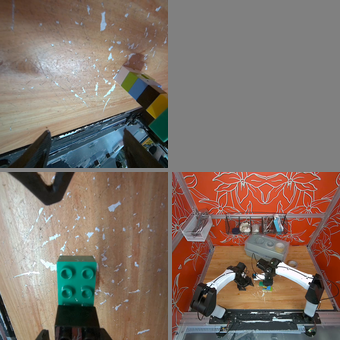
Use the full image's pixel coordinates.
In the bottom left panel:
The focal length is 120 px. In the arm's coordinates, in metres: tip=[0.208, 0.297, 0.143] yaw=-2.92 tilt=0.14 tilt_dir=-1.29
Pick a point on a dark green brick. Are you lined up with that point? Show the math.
Dark green brick: at (76, 281)
Where the gripper would land: (73, 335)
Gap right in the image ≈ 0.002 m
Gap up in the image ≈ 0.038 m
Image right, in the arm's axes = (cos(yaw), sin(yaw)) = (cos(-2.92), sin(-2.92)) = (-0.976, -0.220)
Image up, in the arm's axes = (-sin(yaw), cos(yaw)) = (0.220, -0.976)
Move = gap right × image right + gap up × image up = 0.002 × (-0.976, -0.220) + 0.038 × (0.220, -0.976) = (0.006, -0.038) m
Goal = tip + move = (0.208, 0.297) + (0.006, -0.038) = (0.214, 0.259) m
Length of the move = √(0.006² + (-0.038)²) = 0.038 m
Lined up (within 0.02 m)? 0.038 ≥ 0.02, so no
